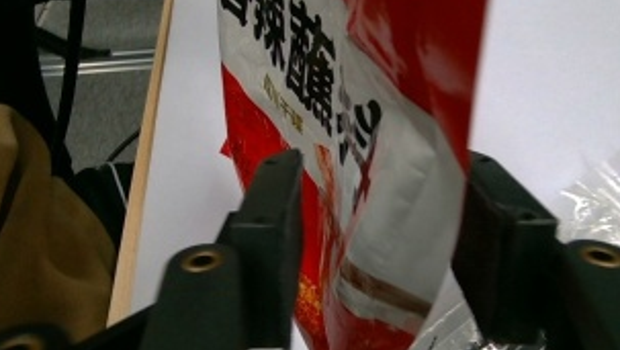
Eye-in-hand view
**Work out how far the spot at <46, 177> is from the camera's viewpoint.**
Close to 0.283 meters.

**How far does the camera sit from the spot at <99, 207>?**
That's 0.337 meters.

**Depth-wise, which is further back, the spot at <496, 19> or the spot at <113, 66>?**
I'd go with the spot at <113, 66>.

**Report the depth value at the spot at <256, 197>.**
It's about 0.080 meters away.

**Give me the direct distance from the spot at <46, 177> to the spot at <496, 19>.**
Roughly 0.320 meters in a straight line.

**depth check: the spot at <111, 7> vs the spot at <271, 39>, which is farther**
The spot at <111, 7> is further.

